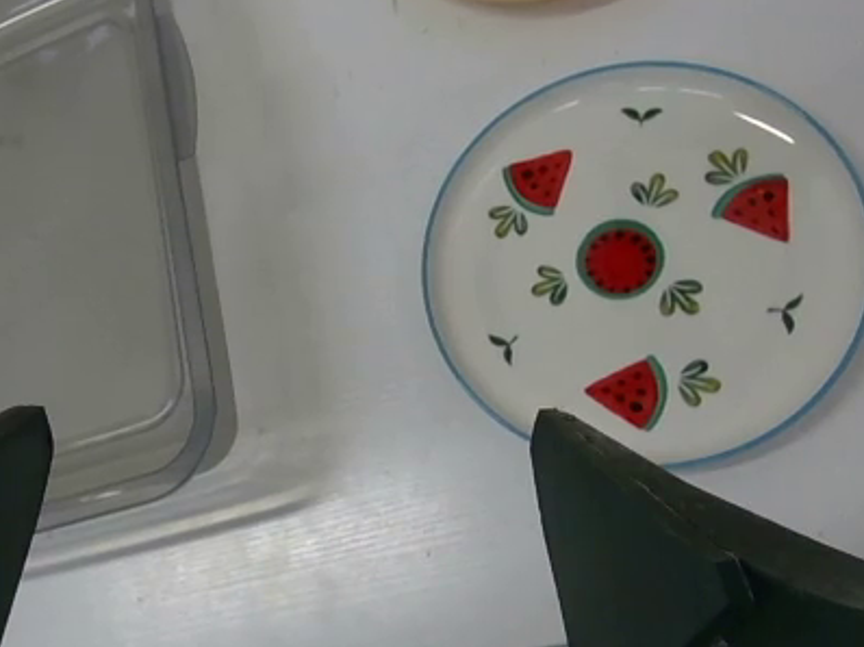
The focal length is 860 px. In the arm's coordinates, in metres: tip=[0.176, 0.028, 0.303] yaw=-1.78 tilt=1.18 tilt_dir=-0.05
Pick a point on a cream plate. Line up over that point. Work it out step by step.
Cream plate: at (654, 246)
Spot straight below the gripper: (532, 517)
Offset right in the image ~ 0.070 m
Offset up in the image ~ 0.129 m
Image right, in the arm's axes = (cos(yaw), sin(yaw)) = (cos(-1.78), sin(-1.78)) = (-0.208, -0.978)
Image up, in the arm's axes = (-sin(yaw), cos(yaw)) = (0.978, -0.208)
Move = offset right * image right + offset up * image up = 0.070 * (-0.208, -0.978) + 0.129 * (0.978, -0.208) = (0.112, -0.095) m
Target = tip + move = (0.176, 0.028) + (0.112, -0.095) = (0.288, -0.067) m
Length of the move = sqrt(0.112**2 + (-0.095)**2) = 0.147 m
Lined up already (within 0.02 m)? 0.147 >= 0.02, so no
